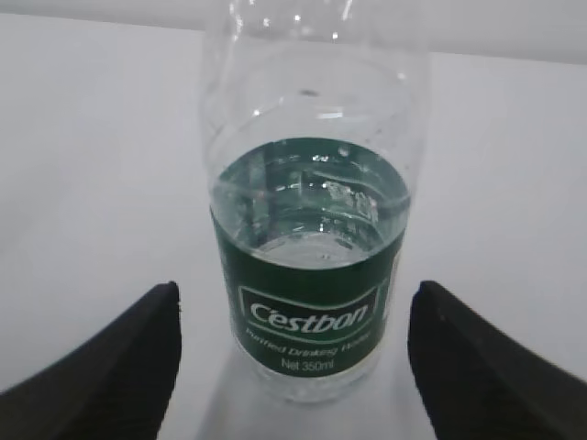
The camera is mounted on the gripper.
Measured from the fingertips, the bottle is 25 cm away.
